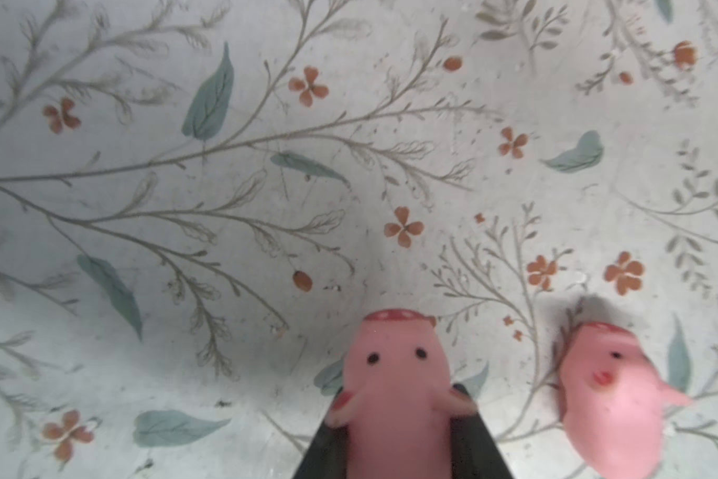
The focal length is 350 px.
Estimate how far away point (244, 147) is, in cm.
13.2
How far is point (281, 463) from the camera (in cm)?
12.7
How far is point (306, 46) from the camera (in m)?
0.137
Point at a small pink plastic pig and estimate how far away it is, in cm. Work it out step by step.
Position in the image: (618, 393)
Edges: (574, 445), (654, 366)
Apparent span = sqrt((654 - 574)^2 + (445 - 366)^2) = 112 px
True span: about 3.8 cm
Depth = focal length * true span / apparent span = 350 * 3.8 / 112 = 11.9 cm
